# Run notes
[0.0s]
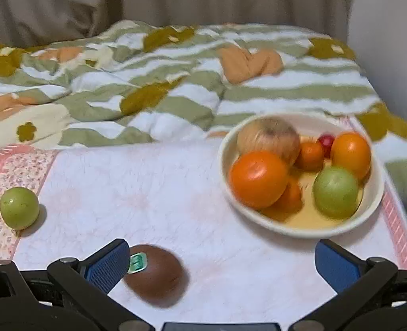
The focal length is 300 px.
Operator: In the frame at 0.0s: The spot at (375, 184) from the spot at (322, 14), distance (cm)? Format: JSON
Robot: {"answer_cm": 129.2}
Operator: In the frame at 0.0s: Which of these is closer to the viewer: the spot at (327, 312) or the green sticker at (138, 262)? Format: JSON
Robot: {"answer": "spot at (327, 312)"}
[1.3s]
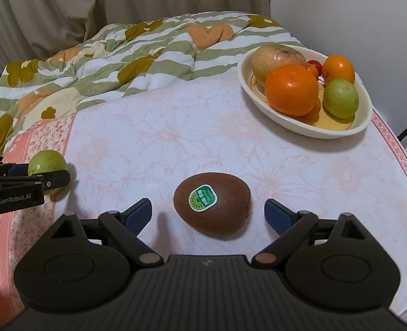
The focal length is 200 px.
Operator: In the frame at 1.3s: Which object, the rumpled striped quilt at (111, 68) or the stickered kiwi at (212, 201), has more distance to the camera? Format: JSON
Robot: {"answer": "rumpled striped quilt"}
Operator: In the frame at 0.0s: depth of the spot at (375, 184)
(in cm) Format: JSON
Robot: {"answer_cm": 30.5}
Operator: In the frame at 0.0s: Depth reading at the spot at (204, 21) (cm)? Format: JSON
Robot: {"answer_cm": 135.7}
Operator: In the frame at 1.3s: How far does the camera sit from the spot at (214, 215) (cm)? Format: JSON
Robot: {"answer_cm": 14.0}
